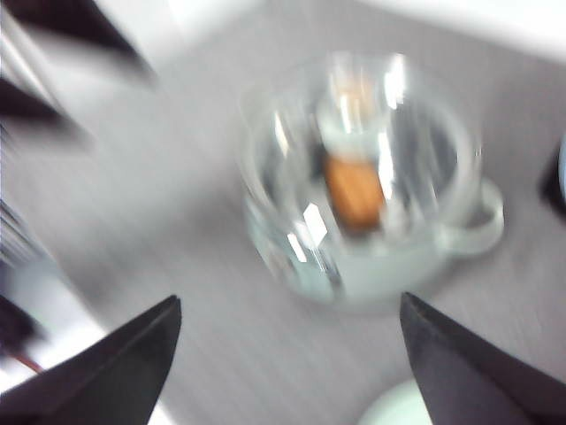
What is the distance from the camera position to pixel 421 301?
12.2 centimetres

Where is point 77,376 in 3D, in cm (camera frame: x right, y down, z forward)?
(-4.2, 3.2, 7.9)

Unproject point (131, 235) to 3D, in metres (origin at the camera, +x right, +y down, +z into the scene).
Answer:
(-0.220, 0.034, 0.553)

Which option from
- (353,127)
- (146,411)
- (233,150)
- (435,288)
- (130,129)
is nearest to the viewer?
(146,411)

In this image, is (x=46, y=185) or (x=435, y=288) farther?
(x=46, y=185)

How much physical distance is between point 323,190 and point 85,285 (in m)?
0.330

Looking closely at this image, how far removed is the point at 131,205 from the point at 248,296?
239 millimetres

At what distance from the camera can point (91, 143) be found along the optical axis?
67.8 cm

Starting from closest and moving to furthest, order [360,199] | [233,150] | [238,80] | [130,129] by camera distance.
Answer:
[360,199] < [233,150] < [130,129] < [238,80]

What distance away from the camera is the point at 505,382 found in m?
0.076

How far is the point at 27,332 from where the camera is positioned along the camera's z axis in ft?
1.602

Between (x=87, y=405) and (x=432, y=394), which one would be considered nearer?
(x=87, y=405)

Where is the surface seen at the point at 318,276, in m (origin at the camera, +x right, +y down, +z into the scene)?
(0.027, 0.063, 0.386)

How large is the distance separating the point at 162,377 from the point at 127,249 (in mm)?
468

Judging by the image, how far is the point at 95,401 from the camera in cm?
7.8

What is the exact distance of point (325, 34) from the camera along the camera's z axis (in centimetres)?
78.5

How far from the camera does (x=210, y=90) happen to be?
28.59 inches

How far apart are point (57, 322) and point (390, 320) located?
1.306 ft

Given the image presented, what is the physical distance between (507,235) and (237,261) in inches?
12.94

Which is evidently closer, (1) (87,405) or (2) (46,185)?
(1) (87,405)

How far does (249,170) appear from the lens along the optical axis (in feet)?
1.383

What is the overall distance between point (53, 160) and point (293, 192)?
0.431 metres

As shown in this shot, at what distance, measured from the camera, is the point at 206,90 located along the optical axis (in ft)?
2.387
